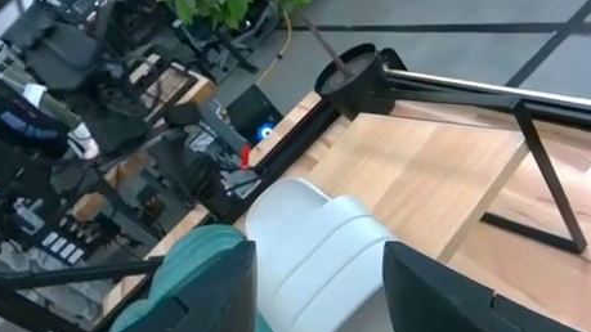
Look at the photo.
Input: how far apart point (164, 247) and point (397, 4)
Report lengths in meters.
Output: A string stretched from point (164, 247) to point (397, 4) would measure 3.068 meters.
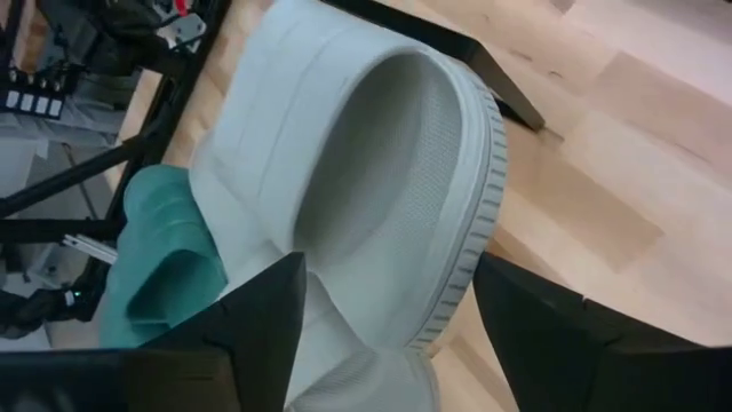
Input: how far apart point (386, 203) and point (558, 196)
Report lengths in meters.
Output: A string stretched from point (386, 203) to point (558, 196) would measure 0.234 meters.
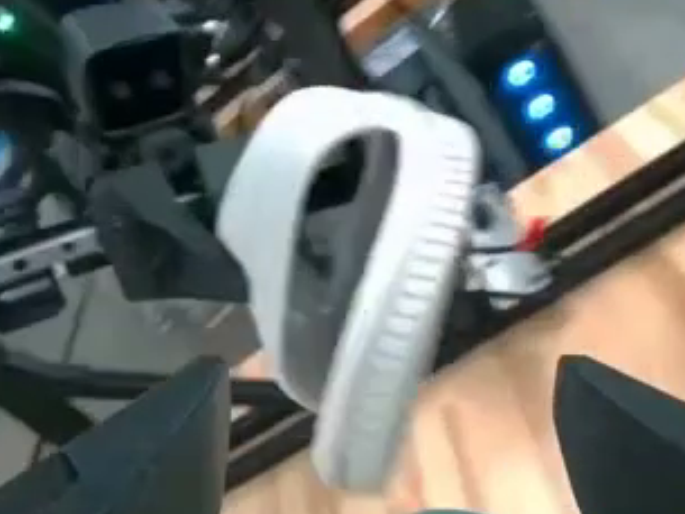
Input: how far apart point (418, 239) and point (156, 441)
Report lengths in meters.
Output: A string stretched from point (418, 239) to point (156, 441) would measure 0.129 meters.
